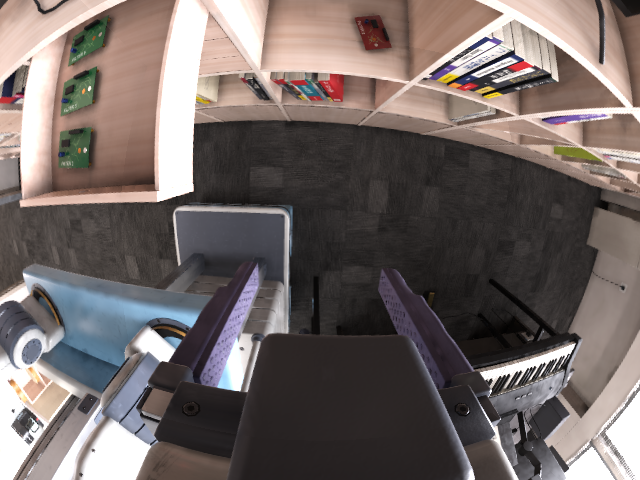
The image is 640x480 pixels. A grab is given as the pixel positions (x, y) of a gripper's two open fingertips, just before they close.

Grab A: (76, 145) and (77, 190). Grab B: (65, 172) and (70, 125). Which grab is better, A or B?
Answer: B

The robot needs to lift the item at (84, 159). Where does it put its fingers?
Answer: [[76, 172], [77, 126]]

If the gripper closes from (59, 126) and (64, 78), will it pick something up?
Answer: No

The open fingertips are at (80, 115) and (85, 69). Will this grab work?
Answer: Yes

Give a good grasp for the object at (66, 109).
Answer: [[78, 118], [83, 68]]

